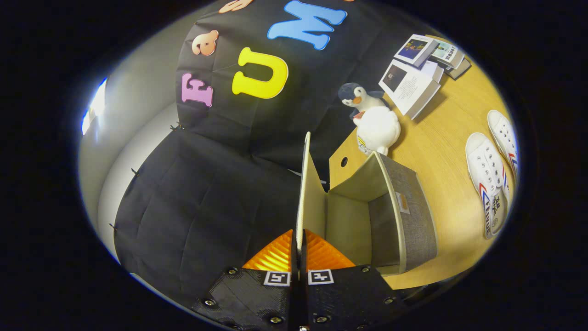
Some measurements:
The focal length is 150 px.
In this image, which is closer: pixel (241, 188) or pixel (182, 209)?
pixel (182, 209)

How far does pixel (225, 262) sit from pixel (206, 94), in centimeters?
approximately 116.2 cm

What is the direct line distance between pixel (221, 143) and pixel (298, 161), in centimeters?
approximately 60.6 cm

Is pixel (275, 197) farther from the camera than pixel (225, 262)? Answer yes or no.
yes

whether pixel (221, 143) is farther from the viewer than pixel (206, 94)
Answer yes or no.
yes

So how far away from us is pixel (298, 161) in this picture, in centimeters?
approximately 105.5 cm

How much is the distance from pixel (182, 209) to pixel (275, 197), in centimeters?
approximately 60.2 cm

